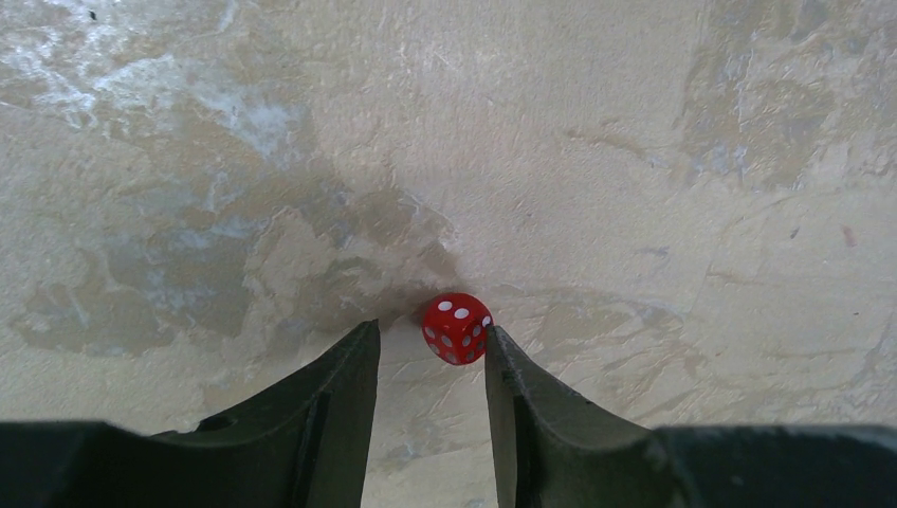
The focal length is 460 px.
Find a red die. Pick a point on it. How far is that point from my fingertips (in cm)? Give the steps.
Where the fingertips would meet: at (430, 333), depth ≈ 14.8 cm
Red die: at (459, 316), depth ≈ 15.0 cm
Forward = object depth - fingertip depth = 15.0 - 14.8 = 0.2 cm
Right of the fingertips ≈ 0.9 cm
Down from the fingertips ≈ -0.5 cm
Total distance = √(forward² + right² + down²) = √(0.2² + 0.9² + (-0.5)²) = 1.0 cm
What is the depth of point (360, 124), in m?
0.13
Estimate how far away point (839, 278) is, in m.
0.22
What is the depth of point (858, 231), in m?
0.21
